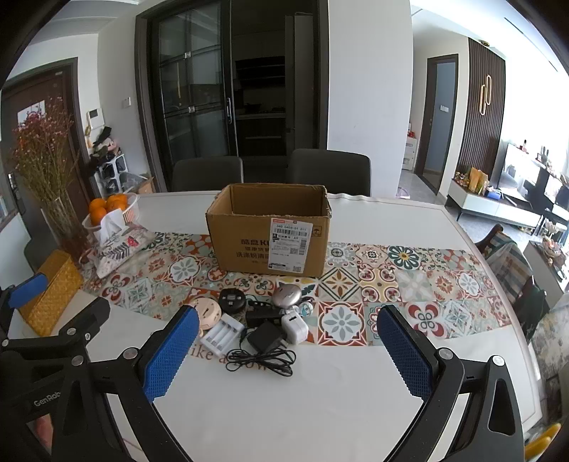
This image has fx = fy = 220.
Claim one says the cardboard box @ (263,226) is the smaller object; claim two says the white plug charger is the smaller object. Which is wrong, claim one or claim two?
Answer:
claim one
If a gripper can open just wide enough to grasp the white plug charger, can it open wide enough to grasp the cardboard box @ (263,226)?
Answer:
no
